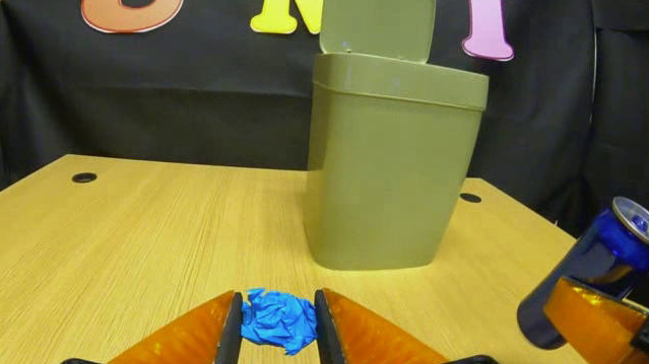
A string stretched from the wooden table @ (43, 267) to the olive green bin @ (393, 165) would measure 41.8 centimetres.
Between the olive green bin @ (393, 165) and the spot at pixel (216, 56), the lens is nearest to the olive green bin @ (393, 165).
Taking depth into account, the spot at pixel (216, 56) and the spot at pixel (240, 101) are 13.0 centimetres apart.
Between the spot at pixel (114, 229) and the wooden table @ (43, 267), the greater distance from the camera belongs to the spot at pixel (114, 229).
The camera sees the spot at pixel (188, 285) at a depth of 30.8 centimetres.
